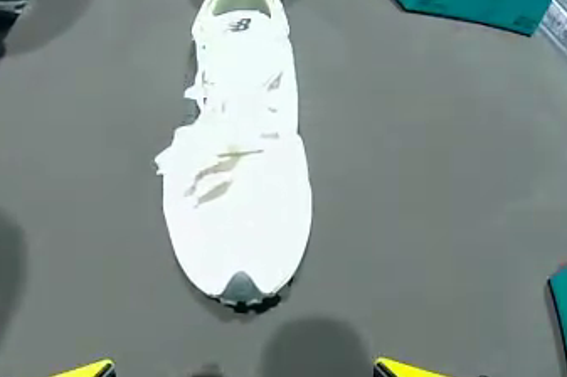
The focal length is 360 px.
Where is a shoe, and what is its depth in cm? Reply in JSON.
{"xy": [234, 164], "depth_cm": 21.2}
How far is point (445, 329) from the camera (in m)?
0.234
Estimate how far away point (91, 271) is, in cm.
26.0
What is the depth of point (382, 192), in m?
0.282
